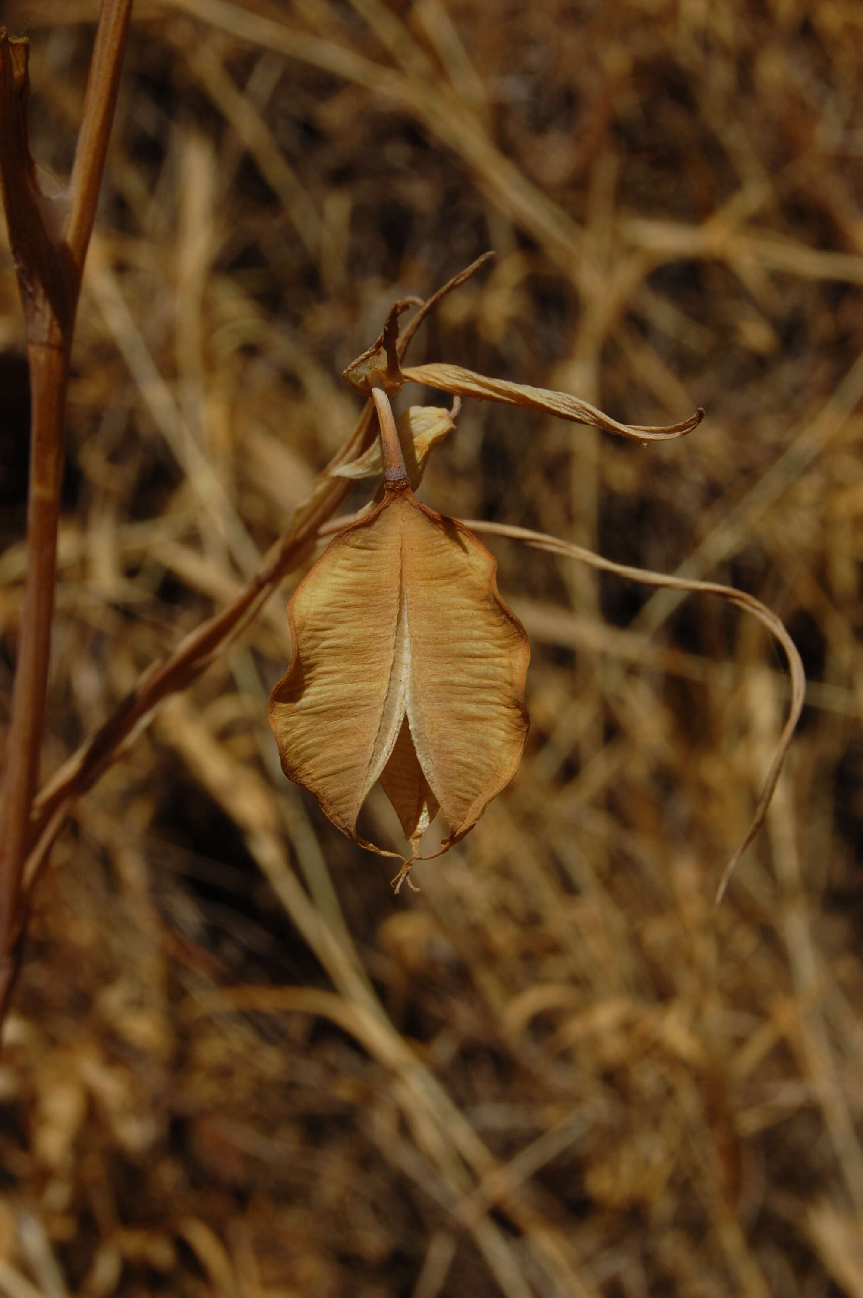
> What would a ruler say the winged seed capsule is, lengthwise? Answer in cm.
around 3.7 cm
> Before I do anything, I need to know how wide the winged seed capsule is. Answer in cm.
around 1.9 cm
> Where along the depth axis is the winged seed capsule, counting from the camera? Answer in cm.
around 11.7 cm
